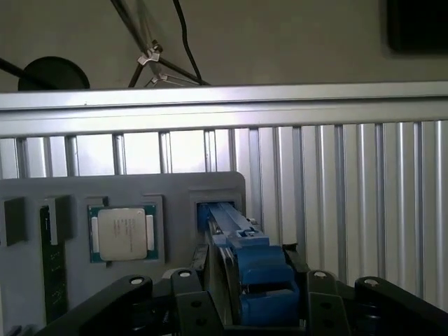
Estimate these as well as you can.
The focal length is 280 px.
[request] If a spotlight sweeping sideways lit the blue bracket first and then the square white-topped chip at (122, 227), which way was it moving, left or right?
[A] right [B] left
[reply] [B] left
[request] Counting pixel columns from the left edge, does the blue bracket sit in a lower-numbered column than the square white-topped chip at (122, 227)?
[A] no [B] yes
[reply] [A] no
